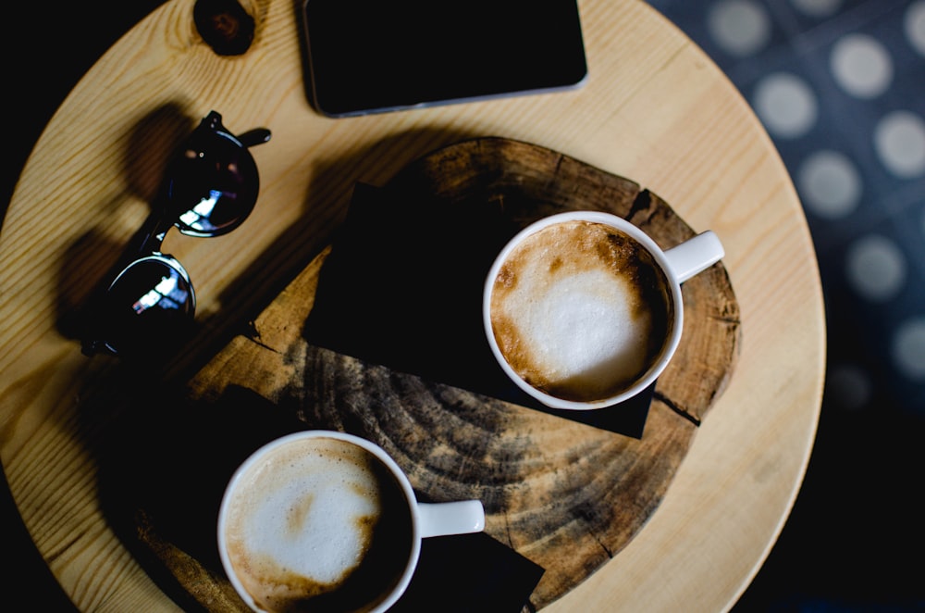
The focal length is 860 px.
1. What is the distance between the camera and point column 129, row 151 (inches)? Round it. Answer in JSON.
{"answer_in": 17}
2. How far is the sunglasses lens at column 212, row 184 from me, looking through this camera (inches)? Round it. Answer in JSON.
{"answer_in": 17}
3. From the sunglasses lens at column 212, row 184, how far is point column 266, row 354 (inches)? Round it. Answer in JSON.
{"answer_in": 4}
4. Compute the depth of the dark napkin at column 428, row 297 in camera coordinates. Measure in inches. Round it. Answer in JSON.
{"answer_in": 16}
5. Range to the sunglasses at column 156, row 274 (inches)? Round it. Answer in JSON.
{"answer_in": 17}
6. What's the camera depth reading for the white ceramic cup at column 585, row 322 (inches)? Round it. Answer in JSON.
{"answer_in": 16}
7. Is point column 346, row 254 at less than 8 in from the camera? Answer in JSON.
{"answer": false}
